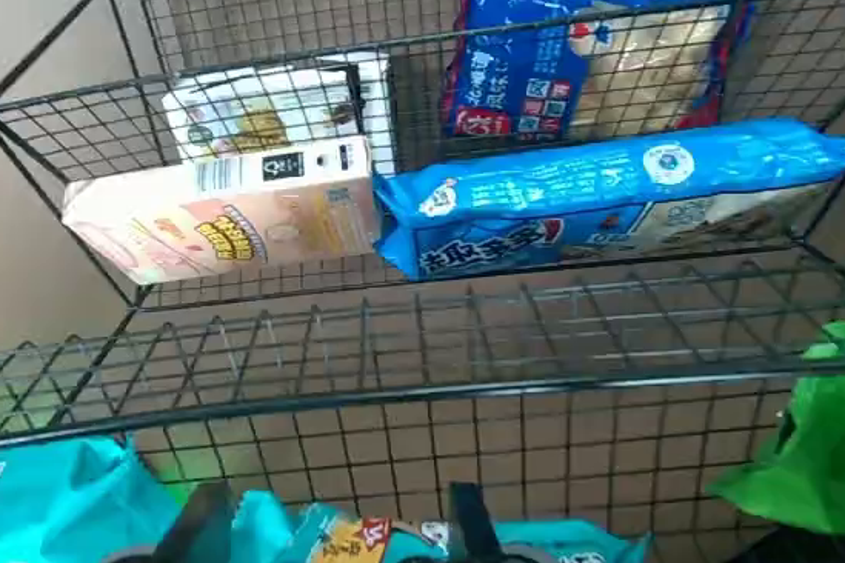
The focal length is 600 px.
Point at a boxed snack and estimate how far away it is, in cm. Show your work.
Pixel: (285, 205)
Edges: (80, 236), (373, 192)
Span in the image = √((373 − 80)² + (236 − 192)²) = 296 px
Physical span ≈ 15.3 cm
Depth = focal length × physical span / span in the image = 600 × 15.3 / 296 = 31.0 cm
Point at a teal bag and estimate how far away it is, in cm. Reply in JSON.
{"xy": [45, 509], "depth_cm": 16.4}
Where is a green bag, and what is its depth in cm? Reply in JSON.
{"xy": [805, 479], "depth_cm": 13.7}
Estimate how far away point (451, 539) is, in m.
0.133
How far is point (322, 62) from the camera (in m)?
0.407
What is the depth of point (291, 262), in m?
0.345
